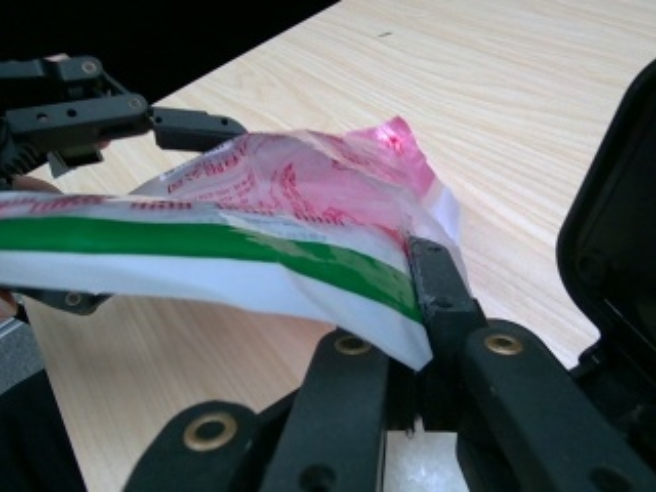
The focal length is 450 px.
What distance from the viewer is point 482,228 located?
10.20 inches

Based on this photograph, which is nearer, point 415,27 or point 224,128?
point 224,128

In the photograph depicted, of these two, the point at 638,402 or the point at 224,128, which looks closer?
the point at 638,402

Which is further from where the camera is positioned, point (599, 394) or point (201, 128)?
point (201, 128)

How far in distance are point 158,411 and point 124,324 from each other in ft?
0.22

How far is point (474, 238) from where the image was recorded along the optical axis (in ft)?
0.84

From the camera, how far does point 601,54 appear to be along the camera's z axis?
0.34 metres

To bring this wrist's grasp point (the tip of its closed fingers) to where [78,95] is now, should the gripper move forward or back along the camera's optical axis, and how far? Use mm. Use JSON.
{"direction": "forward", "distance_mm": 81}

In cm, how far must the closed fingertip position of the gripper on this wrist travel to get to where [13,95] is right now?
16.7

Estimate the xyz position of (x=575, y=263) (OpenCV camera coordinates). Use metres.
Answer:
(0.069, 0.005, 0.119)

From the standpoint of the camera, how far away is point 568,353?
0.20 metres

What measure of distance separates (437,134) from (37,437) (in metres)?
0.39

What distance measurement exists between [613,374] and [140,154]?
15.28 inches

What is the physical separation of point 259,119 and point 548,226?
25.6 centimetres

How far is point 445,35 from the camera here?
1.359ft

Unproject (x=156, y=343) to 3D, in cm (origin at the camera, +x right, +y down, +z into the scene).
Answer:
(-9.8, 5.6, 26.5)

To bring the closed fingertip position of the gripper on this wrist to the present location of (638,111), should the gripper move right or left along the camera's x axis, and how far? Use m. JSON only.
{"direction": "right", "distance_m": 0.049}

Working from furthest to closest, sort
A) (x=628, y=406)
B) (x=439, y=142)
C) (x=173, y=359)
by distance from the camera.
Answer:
1. (x=439, y=142)
2. (x=173, y=359)
3. (x=628, y=406)

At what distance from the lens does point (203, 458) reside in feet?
0.18

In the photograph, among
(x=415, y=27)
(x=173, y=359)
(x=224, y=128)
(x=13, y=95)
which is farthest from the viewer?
(x=415, y=27)

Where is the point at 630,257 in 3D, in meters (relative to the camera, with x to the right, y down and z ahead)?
(0.075, 0.003, 0.104)

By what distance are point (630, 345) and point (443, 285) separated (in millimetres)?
62

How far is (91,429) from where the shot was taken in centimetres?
24.0

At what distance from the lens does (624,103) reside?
0.300ft

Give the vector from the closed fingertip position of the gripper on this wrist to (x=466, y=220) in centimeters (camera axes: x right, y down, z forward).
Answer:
(6.7, -2.2, 15.6)

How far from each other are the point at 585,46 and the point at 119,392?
1.385 ft

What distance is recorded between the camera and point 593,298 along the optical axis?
117 millimetres
